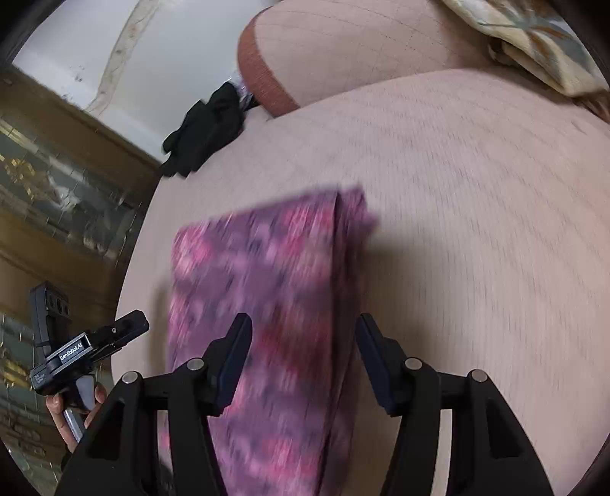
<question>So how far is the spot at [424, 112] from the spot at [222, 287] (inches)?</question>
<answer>11.4 inches</answer>
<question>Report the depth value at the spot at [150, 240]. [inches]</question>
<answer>20.7 inches</answer>
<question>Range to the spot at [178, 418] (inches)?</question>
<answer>1.8 inches</answer>
